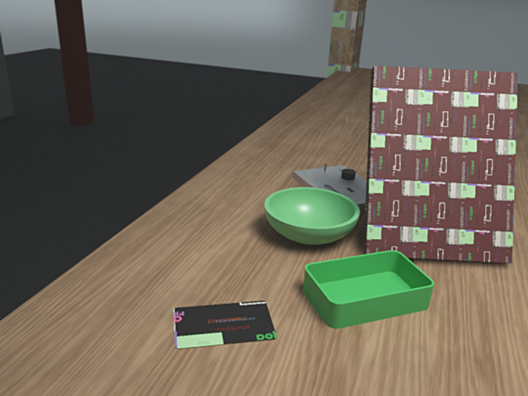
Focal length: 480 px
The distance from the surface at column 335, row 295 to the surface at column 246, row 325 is 96 mm.
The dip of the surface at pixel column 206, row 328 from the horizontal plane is 0 deg.
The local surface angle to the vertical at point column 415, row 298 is 0 deg.
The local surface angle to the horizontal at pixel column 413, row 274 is 90 deg.
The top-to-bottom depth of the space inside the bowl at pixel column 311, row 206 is 36 mm.
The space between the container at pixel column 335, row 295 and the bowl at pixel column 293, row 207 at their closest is 41 mm.
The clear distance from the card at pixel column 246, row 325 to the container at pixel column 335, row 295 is 41 mm.
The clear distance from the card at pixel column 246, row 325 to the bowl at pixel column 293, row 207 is 94 mm.
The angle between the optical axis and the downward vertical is 65 deg.
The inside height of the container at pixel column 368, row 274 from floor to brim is 25 mm.
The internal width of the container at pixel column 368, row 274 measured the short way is 63 mm.
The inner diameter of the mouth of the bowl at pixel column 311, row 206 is 101 mm.
